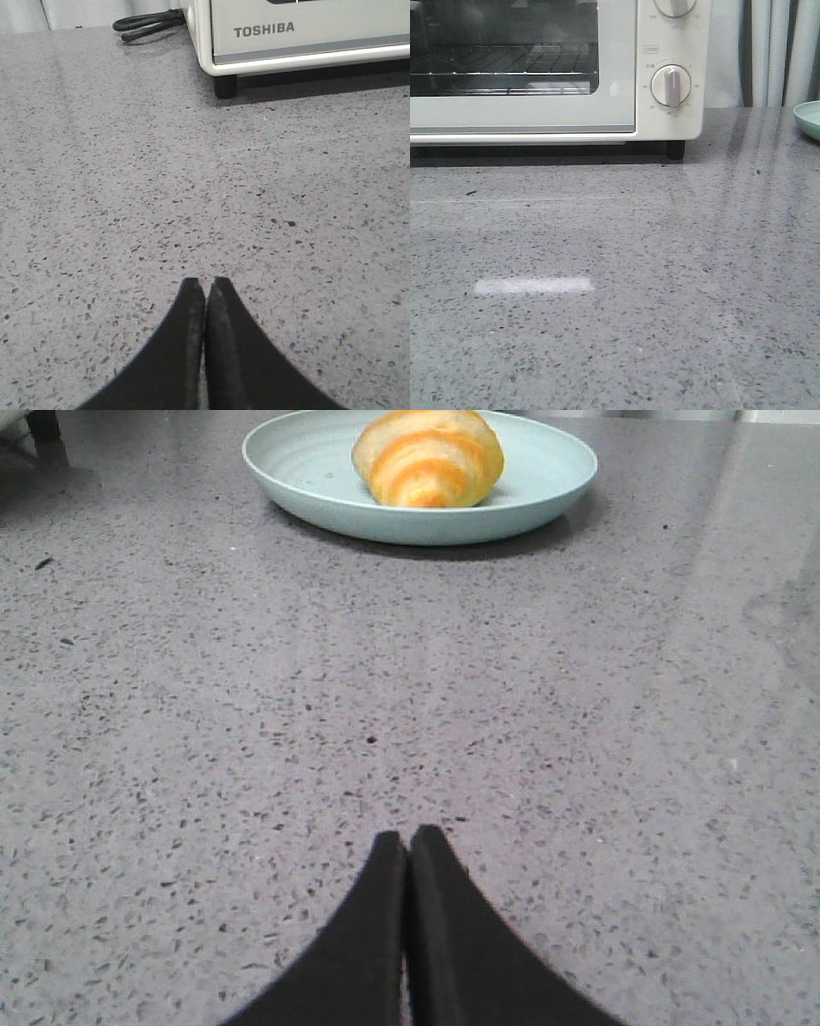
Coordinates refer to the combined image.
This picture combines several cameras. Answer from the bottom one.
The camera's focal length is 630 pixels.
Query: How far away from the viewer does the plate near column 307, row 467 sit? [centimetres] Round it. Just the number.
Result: 40
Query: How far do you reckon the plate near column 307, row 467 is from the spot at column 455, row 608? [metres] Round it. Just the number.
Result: 0.19
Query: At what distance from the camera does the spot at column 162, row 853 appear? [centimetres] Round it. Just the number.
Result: 16
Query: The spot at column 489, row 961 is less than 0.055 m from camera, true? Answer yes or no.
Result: no
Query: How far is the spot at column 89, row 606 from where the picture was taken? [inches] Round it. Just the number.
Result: 10
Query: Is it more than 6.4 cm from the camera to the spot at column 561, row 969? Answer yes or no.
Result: yes
